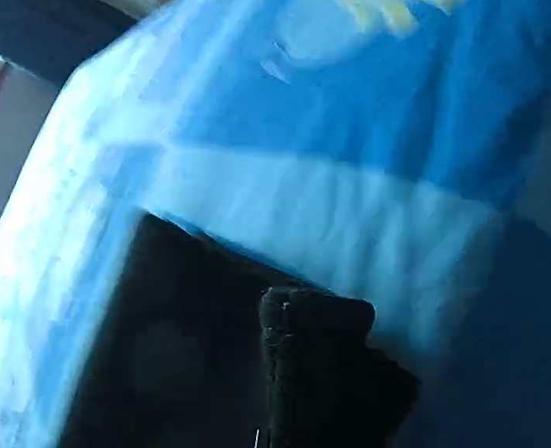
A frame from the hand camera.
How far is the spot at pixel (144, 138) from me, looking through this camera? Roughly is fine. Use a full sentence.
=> The range from the camera to the spot at pixel (144, 138) is 39 centimetres.
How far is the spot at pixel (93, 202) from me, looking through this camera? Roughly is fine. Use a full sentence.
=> The range from the camera to the spot at pixel (93, 202) is 43 centimetres.
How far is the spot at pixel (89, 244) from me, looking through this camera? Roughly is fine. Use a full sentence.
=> The range from the camera to the spot at pixel (89, 244) is 38 centimetres.
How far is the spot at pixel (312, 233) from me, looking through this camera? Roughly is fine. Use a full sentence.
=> The range from the camera to the spot at pixel (312, 233) is 17 centimetres.
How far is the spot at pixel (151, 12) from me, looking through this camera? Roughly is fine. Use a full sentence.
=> The range from the camera to the spot at pixel (151, 12) is 263 centimetres.
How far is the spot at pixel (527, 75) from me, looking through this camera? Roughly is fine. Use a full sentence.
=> The range from the camera to the spot at pixel (527, 75) is 13 centimetres.
